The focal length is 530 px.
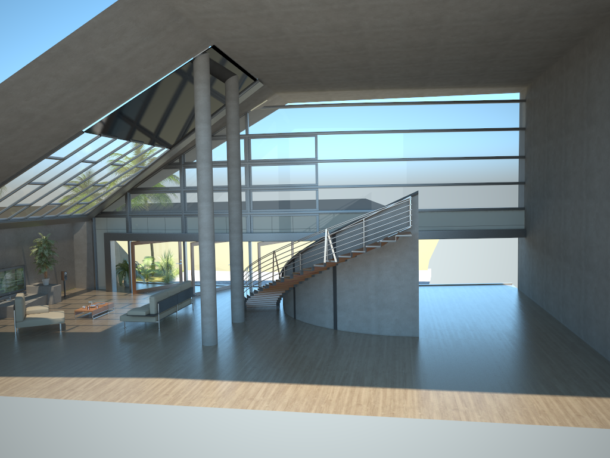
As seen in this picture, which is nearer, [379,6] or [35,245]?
[379,6]

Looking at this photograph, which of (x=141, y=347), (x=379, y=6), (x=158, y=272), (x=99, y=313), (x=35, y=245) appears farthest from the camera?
(x=158, y=272)

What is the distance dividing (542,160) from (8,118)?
1429 centimetres

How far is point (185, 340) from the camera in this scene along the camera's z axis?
13239 millimetres

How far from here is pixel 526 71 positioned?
1573 centimetres

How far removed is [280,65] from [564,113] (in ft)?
25.1

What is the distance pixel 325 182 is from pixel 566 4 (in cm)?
979

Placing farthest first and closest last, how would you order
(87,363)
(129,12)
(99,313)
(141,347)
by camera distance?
(99,313)
(141,347)
(87,363)
(129,12)

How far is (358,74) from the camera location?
15.7 meters

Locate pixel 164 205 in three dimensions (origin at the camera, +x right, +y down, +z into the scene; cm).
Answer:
(-525, -88, 1968)

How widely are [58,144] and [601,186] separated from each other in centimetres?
1262

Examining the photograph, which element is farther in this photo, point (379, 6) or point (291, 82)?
point (291, 82)

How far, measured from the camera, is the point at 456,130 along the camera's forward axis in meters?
18.2

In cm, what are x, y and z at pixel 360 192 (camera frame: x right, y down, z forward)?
(192, -128, 1845)

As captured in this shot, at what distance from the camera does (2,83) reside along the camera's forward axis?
30.6 ft

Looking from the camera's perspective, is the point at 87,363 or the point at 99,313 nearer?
the point at 87,363

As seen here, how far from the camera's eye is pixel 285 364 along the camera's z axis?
11223 millimetres

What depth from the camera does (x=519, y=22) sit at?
11.1 metres

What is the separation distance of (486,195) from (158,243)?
12.4 m

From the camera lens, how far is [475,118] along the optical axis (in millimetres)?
18281

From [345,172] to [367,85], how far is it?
302 cm

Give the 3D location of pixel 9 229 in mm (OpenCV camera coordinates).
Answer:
(-9946, 10, 17764)

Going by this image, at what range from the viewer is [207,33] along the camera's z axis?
11480mm
